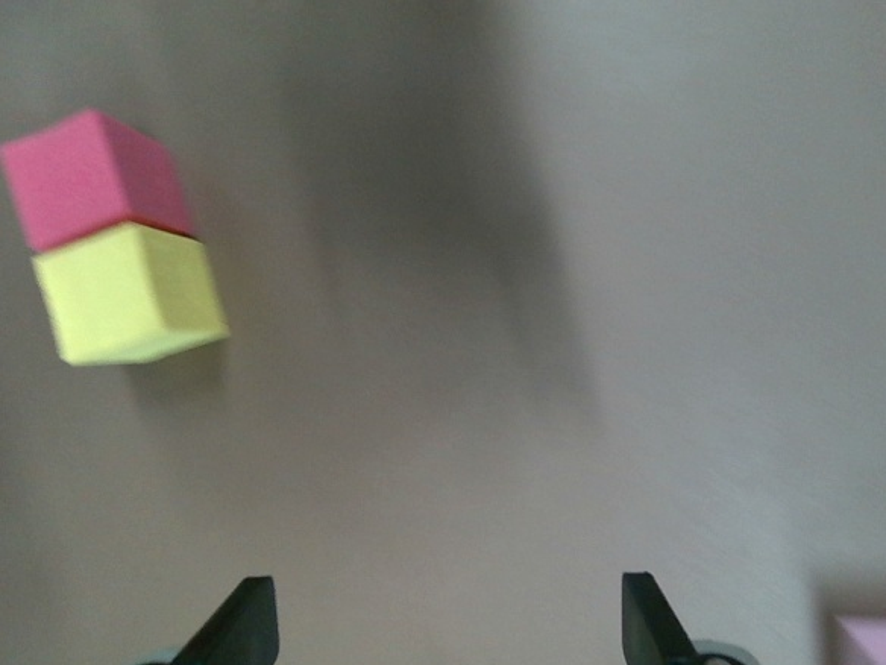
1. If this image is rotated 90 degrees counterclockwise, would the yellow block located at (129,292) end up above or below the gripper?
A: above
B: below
B
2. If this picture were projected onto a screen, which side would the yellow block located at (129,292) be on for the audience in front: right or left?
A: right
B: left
B
